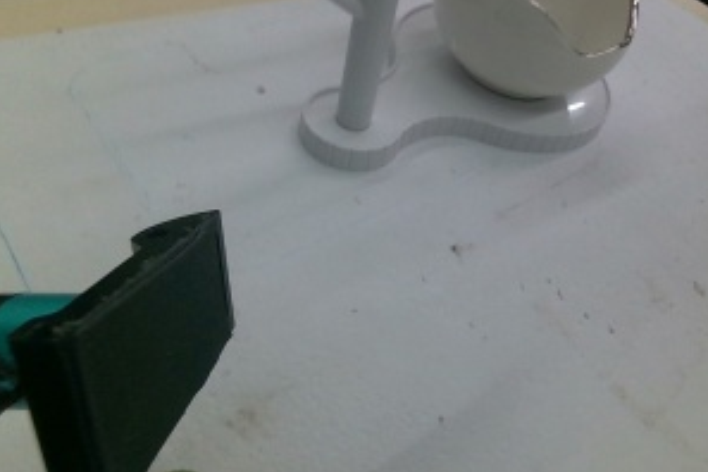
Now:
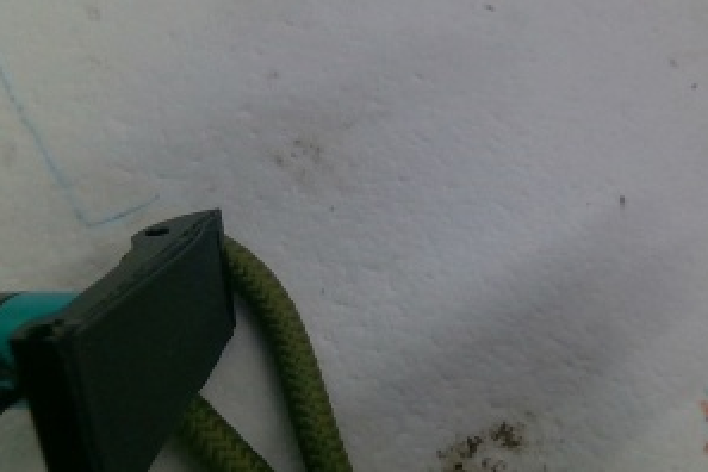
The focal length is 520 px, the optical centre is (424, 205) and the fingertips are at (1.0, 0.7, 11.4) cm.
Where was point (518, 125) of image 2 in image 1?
[374, 381]
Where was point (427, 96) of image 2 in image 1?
[317, 371]
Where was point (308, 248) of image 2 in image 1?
out of view
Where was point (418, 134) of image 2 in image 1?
[312, 395]
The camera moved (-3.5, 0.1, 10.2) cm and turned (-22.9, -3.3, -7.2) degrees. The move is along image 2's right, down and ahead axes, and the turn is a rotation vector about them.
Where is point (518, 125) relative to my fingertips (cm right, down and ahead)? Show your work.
Match in image 1: (374, 381)
Lens distortion: small
Without the rotation = (374, 381) rotated by (22.9, 3.3, 7.2) degrees = (398, 162)
Parallax in x = 398 - 518 = -120 px
Pixels from centre = 398 - 424 = -26 px
Depth = (focal length · move right - pixels from centre · move ahead) / parallax = (520 · (-3.5) - (-26) · 10.2) / (-120) = (-1820 - (-265.2)) / (-120) = -1554.8 / (-120) = 13.0 cm
Right of the camera = (x - centre x) · depth / focal length = (518 - 424) · 13.0 / 520 = 2.4 cm
Down from the camera = (y - centre y) · depth / focal length = (125 - 205) · 13.0 / 520 = -2.0 cm
Offset = (right, down, depth) - fingertips = (2.4, -2.0, 13.0) - (1.0, 0.7, 11.4) = (1.4, -2.7, 1.6) cm
Is that point where the fingertips would close? no
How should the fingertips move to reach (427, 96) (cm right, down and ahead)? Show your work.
Match in image 1: (317, 371)
Lens distortion: small
Without the rotation = (317, 371) rotated by (22.9, 3.3, 7.2) degrees = (346, 146)
Parallax in x = 346 - 427 = -81 px
Pixels from centre = 346 - 424 = -78 px
Depth = (focal length · move right - pixels from centre · move ahead) / parallax = (520 · (-3.5) - (-78) · 10.2) / (-81) = (-1820 - (-795.6)) / (-81) = -1024.4 / (-81) = 12.6 cm
Right of the camera = (x - centre x) · depth / focal length = (427 - 424) · 12.6 / 520 = 0.1 cm
Down from the camera = (y - centre y) · depth / focal length = (96 - 205) · 12.6 / 520 = -2.6 cm
Offset = (right, down, depth) - fingertips = (0.1, -2.6, 12.6) - (1.0, 0.7, 11.4) = (-0.9, -3.3, 1.2) cm
Is that point where the fingertips would close? no
